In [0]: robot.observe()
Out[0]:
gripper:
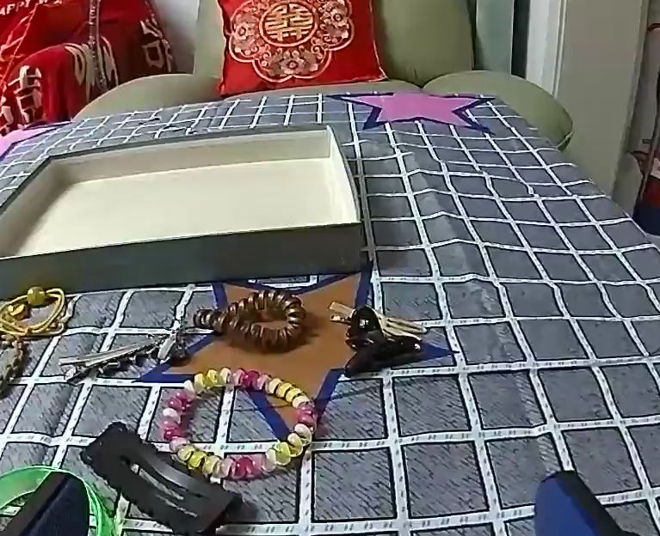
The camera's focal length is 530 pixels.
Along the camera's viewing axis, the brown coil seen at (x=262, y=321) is 30.4 centimetres out.
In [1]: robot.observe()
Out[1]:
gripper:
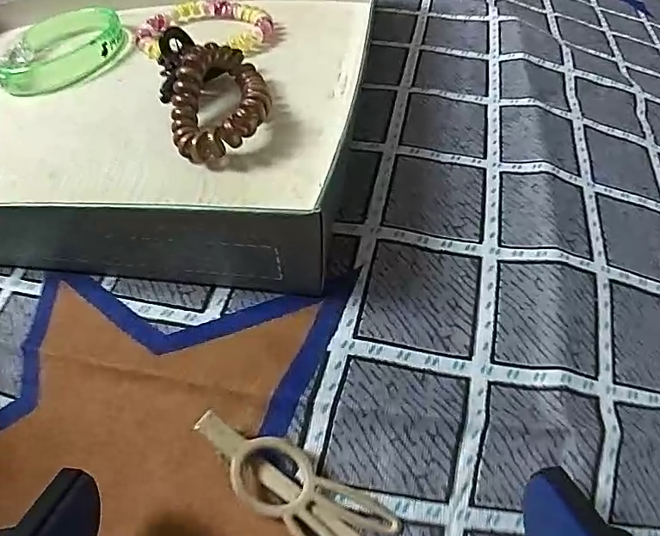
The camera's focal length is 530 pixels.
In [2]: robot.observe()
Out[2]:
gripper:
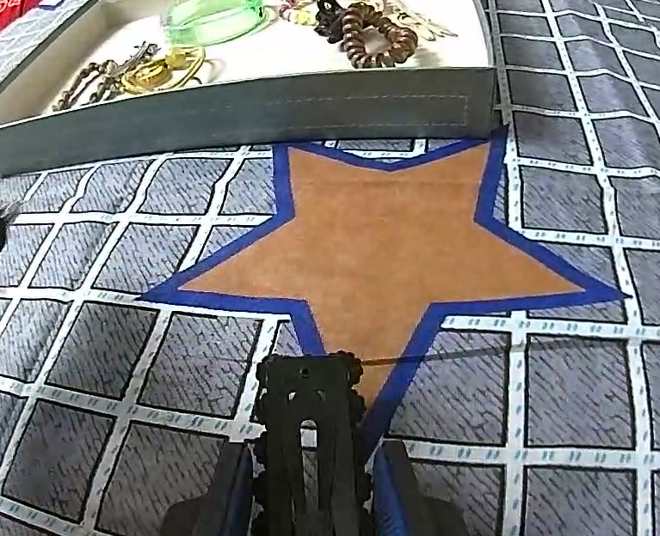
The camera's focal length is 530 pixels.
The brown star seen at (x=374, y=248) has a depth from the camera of 18.8 centimetres.
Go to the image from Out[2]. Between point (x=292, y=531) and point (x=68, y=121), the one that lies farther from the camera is point (x=68, y=121).
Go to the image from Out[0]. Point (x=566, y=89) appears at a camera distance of 129.1 centimetres.
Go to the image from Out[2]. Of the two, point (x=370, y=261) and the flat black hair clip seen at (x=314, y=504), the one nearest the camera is the flat black hair clip seen at (x=314, y=504).
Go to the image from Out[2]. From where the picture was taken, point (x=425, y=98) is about 21.1 centimetres away.
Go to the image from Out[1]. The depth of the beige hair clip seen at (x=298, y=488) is 12.1 centimetres.
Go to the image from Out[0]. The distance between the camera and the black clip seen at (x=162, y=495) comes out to 19.9 centimetres.
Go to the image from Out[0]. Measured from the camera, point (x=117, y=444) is 22.0 centimetres away.
